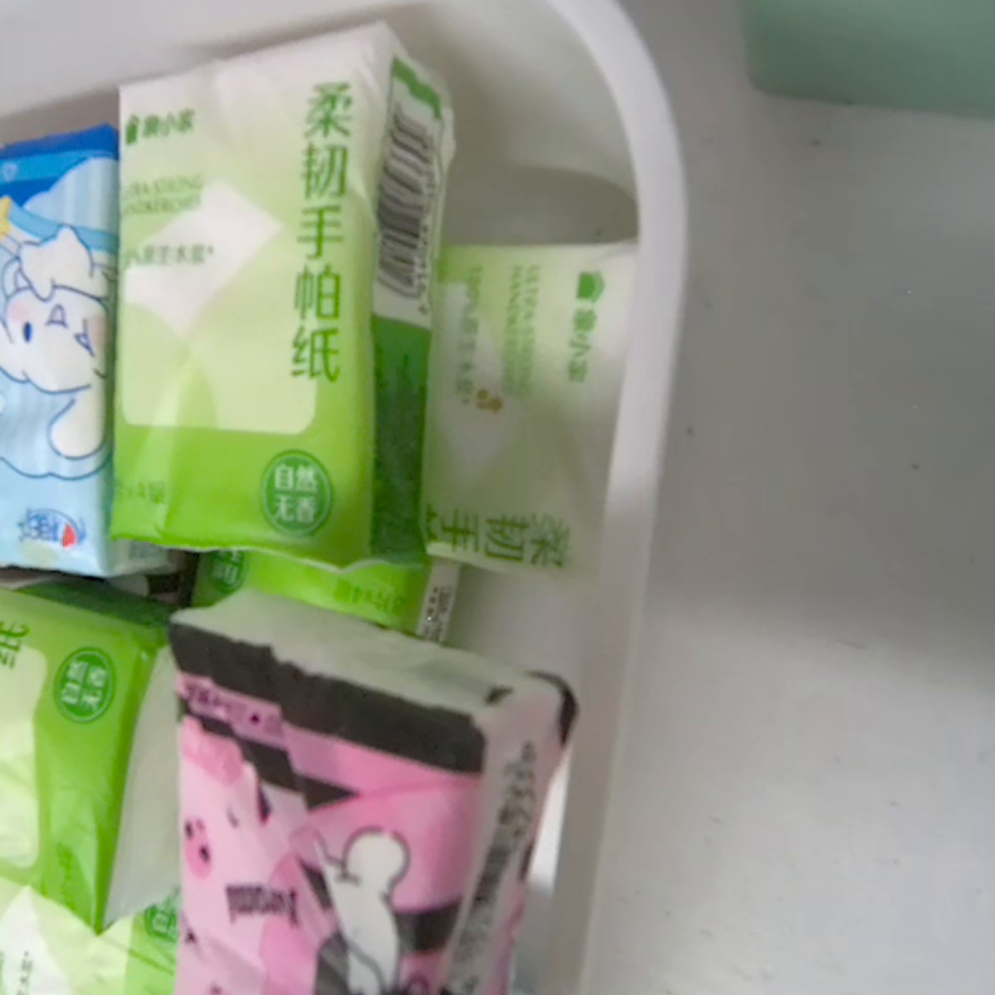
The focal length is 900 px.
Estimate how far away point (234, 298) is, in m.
0.14
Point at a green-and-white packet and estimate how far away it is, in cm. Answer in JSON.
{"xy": [524, 304], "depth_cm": 14.9}
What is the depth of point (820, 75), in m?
0.15
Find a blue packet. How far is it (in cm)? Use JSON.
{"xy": [7, 210], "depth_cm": 16.0}
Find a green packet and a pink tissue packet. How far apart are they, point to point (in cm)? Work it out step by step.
Green packet: at (284, 154), depth ≈ 13.5 cm
Pink tissue packet: at (372, 750), depth ≈ 8.6 cm
Gap across the image ≈ 7.4 cm
Depth gap = 13.5 − 8.6 = 4.9 cm
Total distance = √(gap across the image² + depth gap²) = √(7.4² + 4.9²) = 8.9 cm
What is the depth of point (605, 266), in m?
0.14
